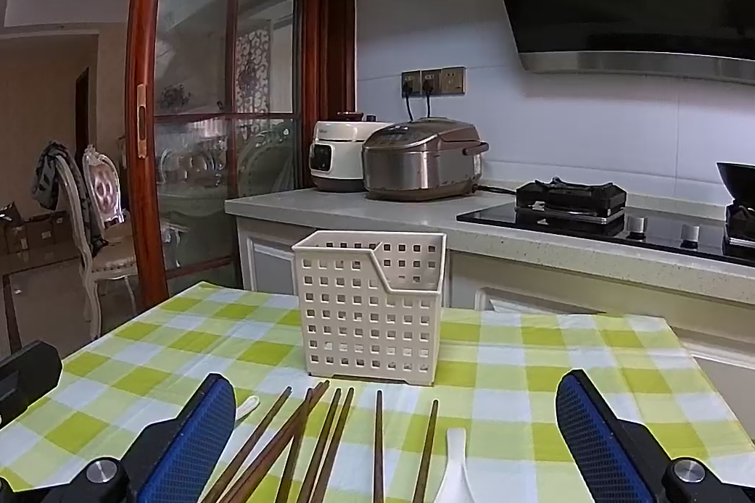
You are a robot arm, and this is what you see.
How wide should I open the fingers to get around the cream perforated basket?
0.142 meters
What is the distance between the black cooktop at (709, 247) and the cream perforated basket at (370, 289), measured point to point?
0.607 meters
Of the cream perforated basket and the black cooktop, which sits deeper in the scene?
the black cooktop
